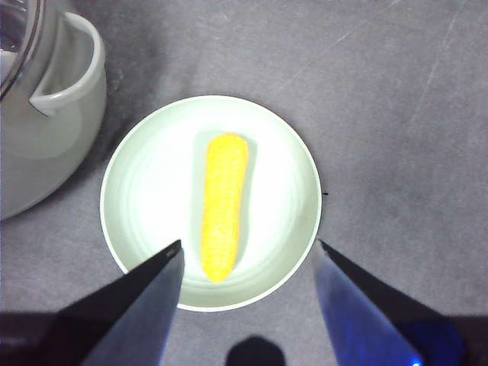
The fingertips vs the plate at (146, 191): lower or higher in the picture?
Lower
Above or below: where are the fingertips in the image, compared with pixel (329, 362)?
Above
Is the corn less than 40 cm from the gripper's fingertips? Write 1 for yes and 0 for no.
1
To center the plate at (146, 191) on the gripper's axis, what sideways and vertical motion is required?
10.1 cm left, 5.8 cm down
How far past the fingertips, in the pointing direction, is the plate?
About 19.5 cm
